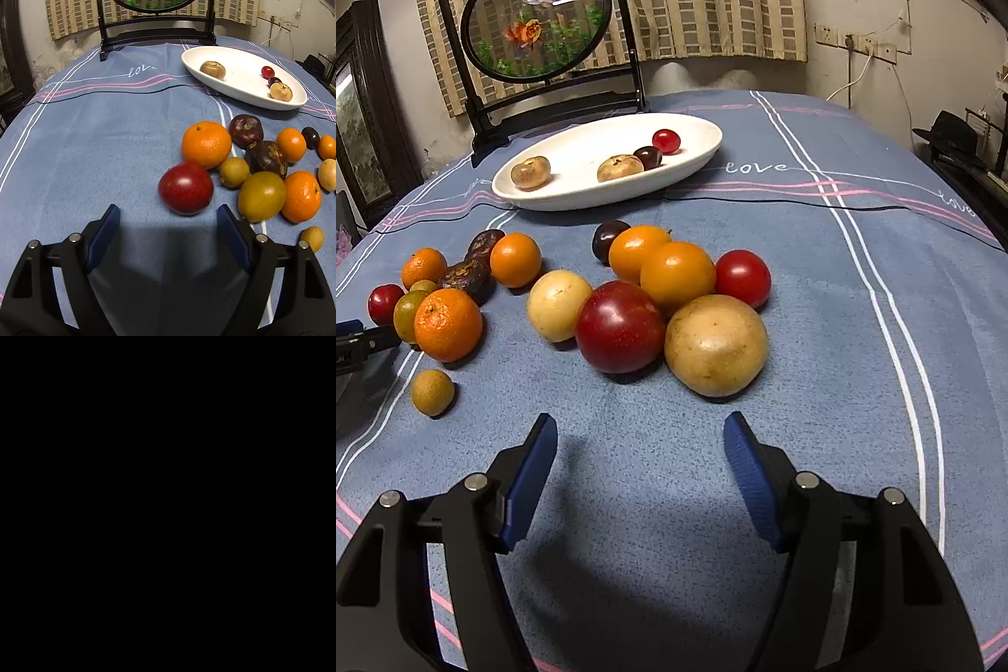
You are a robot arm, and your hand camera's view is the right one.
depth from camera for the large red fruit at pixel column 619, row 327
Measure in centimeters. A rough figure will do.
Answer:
13 cm
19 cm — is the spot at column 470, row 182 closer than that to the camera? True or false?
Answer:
false
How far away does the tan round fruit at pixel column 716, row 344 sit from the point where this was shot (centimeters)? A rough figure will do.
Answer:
12 cm
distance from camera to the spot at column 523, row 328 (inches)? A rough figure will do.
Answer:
7 in
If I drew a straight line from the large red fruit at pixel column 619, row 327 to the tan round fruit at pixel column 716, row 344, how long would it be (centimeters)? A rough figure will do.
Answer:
4 cm
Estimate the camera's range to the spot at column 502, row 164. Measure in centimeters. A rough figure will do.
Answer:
40 cm
